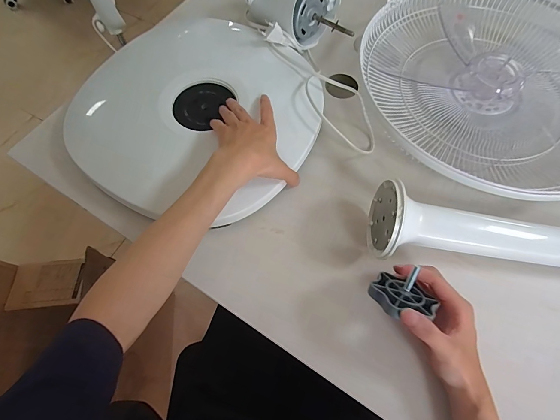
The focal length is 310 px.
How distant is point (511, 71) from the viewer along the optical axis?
0.511 meters

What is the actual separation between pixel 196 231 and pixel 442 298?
0.292 m

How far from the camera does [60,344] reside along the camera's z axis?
28.5 centimetres

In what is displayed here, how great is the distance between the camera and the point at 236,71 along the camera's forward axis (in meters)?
0.528

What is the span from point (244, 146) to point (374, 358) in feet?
1.039

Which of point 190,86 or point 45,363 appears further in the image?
point 190,86

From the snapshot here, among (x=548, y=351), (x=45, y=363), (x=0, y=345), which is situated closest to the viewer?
(x=45, y=363)

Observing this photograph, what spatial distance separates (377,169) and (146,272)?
372 mm

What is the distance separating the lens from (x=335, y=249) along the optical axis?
45.5 cm

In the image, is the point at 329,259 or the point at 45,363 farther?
the point at 329,259

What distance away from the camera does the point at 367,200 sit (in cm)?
47.9

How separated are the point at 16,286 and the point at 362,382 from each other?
0.728 meters

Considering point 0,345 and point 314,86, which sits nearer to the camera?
point 314,86

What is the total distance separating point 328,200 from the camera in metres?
0.484

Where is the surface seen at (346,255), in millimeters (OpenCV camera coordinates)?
(96, 67, 450)

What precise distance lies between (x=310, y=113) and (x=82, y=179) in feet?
1.220

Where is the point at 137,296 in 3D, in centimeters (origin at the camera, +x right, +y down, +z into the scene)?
(-15.3, 9.3, 32.8)

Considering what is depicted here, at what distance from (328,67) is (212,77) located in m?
0.220

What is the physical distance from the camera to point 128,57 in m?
0.546

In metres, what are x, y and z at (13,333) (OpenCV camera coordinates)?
(-0.574, 0.266, 0.650)

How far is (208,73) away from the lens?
20.77 inches

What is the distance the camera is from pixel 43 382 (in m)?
0.261

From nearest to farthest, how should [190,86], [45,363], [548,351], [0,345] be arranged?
[45,363], [548,351], [190,86], [0,345]
